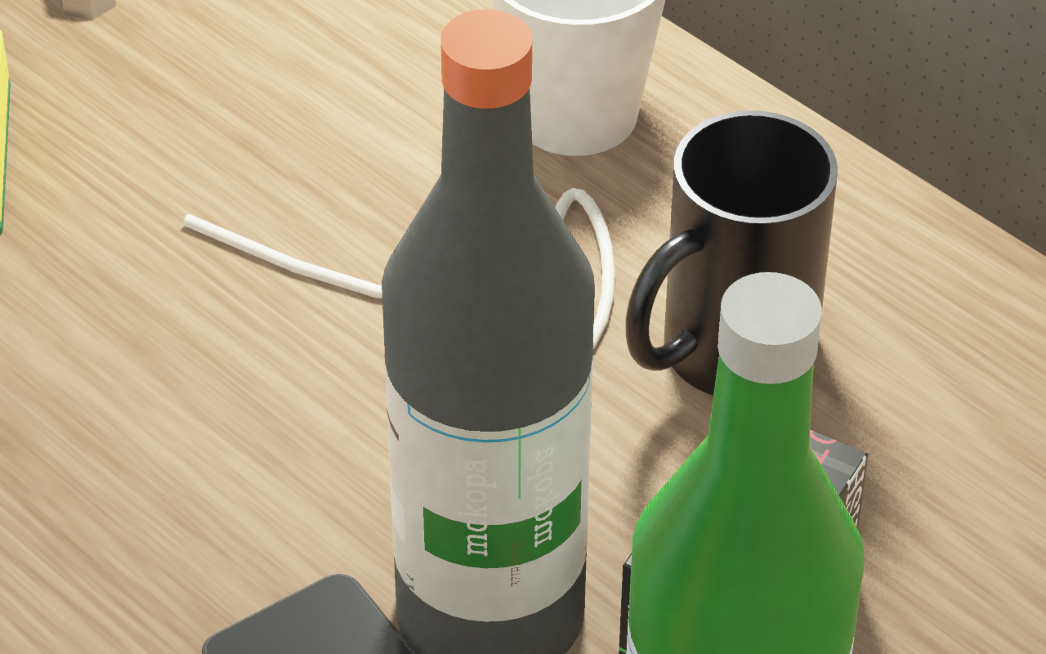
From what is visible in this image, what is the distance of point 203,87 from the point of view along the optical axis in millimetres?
1373

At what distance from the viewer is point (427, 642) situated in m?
1.13

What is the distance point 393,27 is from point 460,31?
465 mm

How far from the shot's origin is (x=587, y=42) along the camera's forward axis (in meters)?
1.28

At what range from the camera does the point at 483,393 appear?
39.73 inches

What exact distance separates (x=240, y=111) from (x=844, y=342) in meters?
0.31

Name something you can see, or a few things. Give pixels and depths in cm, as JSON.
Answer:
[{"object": "mug", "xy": [730, 246], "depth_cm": 117.1}]

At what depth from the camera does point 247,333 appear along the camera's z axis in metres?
1.26

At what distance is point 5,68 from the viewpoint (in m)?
1.35

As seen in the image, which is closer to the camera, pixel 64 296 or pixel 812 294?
pixel 812 294

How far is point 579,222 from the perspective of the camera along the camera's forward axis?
1311 mm

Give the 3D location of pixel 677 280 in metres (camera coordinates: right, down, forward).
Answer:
(0.065, -0.019, 1.210)

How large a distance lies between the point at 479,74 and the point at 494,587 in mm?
239

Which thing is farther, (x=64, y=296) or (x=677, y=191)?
(x=64, y=296)

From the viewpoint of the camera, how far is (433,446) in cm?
103.8

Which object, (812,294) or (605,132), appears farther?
(605,132)

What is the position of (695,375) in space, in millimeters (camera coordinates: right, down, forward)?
(74, 21, 1236)

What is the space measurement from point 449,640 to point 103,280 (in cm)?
27.0
